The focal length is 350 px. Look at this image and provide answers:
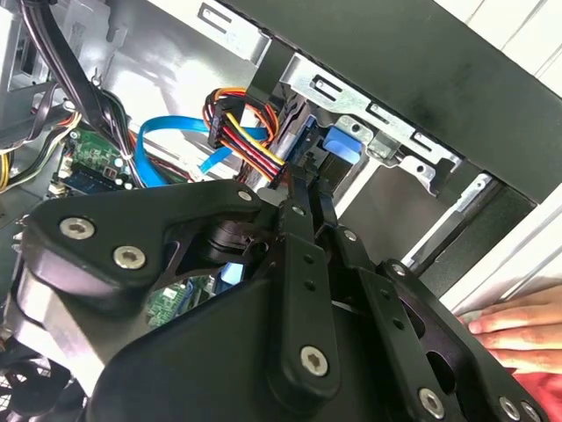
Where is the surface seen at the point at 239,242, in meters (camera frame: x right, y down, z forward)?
(-0.013, 0.011, 0.114)

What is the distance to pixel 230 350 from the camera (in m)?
0.067

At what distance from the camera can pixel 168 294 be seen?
1.264 ft

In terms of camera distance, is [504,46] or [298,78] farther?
[504,46]

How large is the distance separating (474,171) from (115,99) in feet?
0.751

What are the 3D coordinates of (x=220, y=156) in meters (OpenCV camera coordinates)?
(-0.043, -0.038, 0.253)

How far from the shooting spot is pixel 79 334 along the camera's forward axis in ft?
0.217

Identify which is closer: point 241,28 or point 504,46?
point 241,28

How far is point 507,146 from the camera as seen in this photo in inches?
5.38

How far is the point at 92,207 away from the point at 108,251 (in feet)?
0.046

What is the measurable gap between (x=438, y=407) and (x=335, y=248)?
0.062 meters

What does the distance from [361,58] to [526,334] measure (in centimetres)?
36.8

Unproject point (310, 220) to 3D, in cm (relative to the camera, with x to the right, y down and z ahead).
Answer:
(1.0, 0.4, 12.0)

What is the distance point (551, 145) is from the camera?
0.136 metres

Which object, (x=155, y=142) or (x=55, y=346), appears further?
(x=155, y=142)

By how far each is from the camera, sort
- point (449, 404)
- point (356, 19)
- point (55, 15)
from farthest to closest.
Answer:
1. point (55, 15)
2. point (356, 19)
3. point (449, 404)

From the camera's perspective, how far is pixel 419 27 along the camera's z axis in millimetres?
118

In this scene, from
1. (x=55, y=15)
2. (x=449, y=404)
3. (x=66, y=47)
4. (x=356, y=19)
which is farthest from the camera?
(x=55, y=15)

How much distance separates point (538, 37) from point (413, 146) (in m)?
0.237

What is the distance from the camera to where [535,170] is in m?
0.141

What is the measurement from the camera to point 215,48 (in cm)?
28.4

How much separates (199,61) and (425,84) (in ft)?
0.706

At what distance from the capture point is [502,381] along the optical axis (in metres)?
0.087
